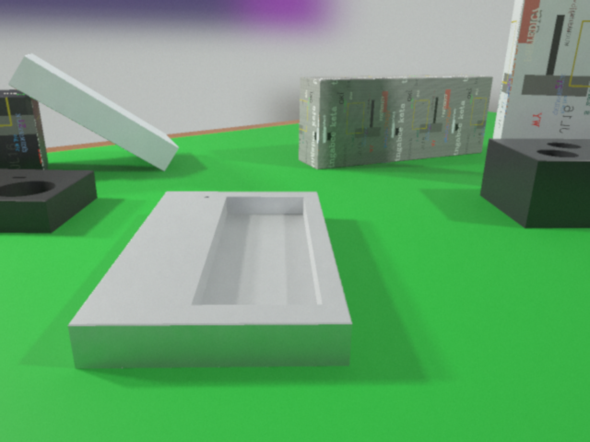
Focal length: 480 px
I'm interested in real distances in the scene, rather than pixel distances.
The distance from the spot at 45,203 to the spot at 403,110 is 35 cm.
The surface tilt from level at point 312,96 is 90 degrees.
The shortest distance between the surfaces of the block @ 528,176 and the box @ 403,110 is 13 cm.
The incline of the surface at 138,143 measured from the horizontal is 90 degrees.
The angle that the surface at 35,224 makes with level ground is 90 degrees.
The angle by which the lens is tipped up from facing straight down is 70 degrees.
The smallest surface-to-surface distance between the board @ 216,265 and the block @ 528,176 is 14 cm.
